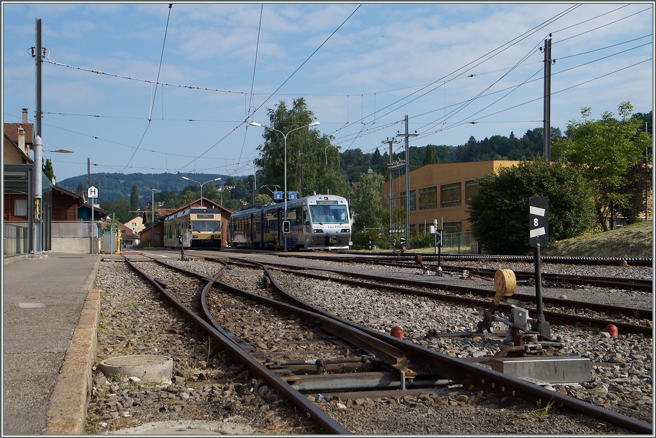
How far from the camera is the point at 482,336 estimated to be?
6715 millimetres

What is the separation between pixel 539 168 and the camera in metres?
26.8

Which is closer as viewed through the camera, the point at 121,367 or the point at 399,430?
the point at 399,430

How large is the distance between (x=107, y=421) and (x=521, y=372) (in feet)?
11.0

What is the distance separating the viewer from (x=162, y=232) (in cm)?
6894

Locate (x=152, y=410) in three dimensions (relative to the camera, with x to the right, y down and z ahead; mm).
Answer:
(-1319, 1440, 4176)

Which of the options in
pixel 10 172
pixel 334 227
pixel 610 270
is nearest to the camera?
pixel 610 270

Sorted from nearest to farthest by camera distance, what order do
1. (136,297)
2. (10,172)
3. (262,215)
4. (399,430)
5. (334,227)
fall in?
(399,430), (136,297), (10,172), (334,227), (262,215)

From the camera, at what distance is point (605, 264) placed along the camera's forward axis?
1764cm

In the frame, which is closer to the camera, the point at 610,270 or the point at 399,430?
the point at 399,430

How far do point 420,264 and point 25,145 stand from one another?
35.7m

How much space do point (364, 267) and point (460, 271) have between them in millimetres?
3889

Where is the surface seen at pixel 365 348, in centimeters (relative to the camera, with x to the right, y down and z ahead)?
(40, 138, 594)

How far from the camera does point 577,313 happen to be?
8.74 metres

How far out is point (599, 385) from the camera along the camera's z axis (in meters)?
4.72

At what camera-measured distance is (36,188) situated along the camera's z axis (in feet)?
70.3

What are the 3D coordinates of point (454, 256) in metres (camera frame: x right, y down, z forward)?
(5.31, 1.57, 23.38)

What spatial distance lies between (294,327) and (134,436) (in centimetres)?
438

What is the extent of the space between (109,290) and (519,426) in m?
11.4

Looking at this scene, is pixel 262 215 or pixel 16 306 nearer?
pixel 16 306

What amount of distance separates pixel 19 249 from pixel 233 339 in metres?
17.9

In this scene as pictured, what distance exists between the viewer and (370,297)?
36.4 ft

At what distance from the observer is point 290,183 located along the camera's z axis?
2339 inches
